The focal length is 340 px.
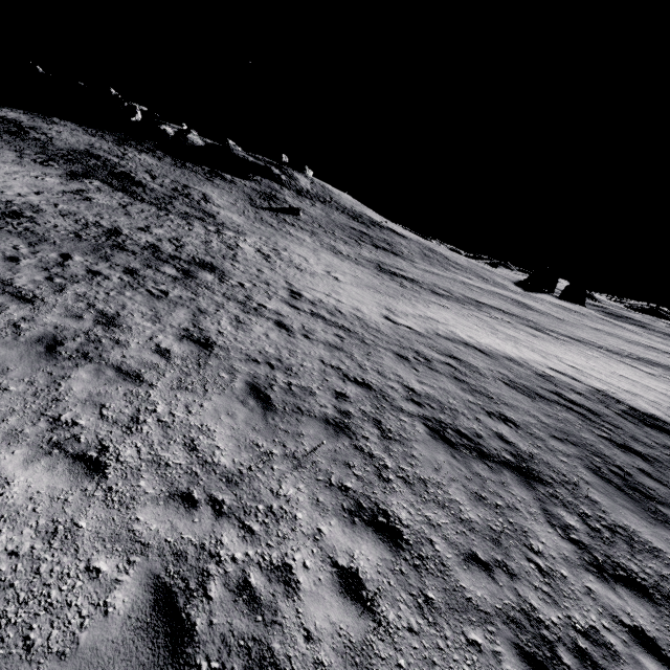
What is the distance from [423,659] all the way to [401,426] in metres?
4.13

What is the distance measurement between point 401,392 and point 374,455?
2.92 metres

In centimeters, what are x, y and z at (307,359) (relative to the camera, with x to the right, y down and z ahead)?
(-75, 66, 905)

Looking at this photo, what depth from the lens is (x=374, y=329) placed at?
13.6 meters

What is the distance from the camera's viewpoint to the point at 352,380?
8.65 metres

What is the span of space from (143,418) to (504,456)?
7.28 m

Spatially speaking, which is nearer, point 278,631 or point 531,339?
point 278,631

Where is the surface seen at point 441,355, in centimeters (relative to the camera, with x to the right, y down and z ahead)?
(406, 78, 1281)

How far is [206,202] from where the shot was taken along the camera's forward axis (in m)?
35.1

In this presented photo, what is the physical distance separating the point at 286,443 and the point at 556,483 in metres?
5.85

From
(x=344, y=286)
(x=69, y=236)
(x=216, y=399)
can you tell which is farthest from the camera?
(x=344, y=286)

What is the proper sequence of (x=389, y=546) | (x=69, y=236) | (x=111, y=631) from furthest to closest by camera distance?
(x=69, y=236) > (x=389, y=546) > (x=111, y=631)

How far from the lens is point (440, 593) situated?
418 centimetres

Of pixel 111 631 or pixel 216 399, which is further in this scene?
pixel 216 399

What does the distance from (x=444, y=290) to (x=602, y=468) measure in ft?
85.0

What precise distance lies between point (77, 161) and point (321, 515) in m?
40.6

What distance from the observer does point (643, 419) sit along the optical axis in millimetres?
12477

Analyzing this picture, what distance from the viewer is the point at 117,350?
690cm

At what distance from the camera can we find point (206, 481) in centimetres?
465

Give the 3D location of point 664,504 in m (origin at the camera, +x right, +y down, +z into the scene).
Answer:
(7.55, 3.88, 7.68)

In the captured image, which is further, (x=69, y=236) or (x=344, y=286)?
(x=344, y=286)

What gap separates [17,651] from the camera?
2.66 m

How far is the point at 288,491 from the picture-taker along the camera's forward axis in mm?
4914
